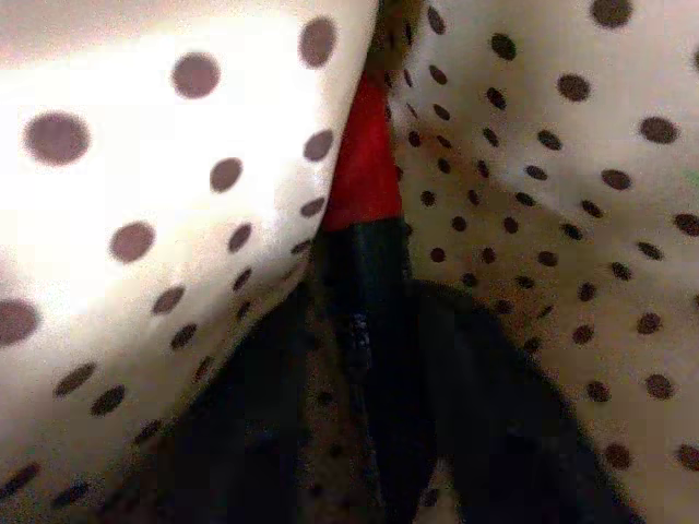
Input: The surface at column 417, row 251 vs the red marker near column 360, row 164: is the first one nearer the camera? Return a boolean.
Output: false
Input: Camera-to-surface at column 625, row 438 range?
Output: roughly 75 millimetres
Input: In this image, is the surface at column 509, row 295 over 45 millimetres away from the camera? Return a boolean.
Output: true
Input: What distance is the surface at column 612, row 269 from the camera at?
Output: roughly 83 millimetres
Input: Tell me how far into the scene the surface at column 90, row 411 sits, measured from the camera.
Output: roughly 62 millimetres
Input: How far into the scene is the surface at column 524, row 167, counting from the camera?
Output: roughly 83 millimetres
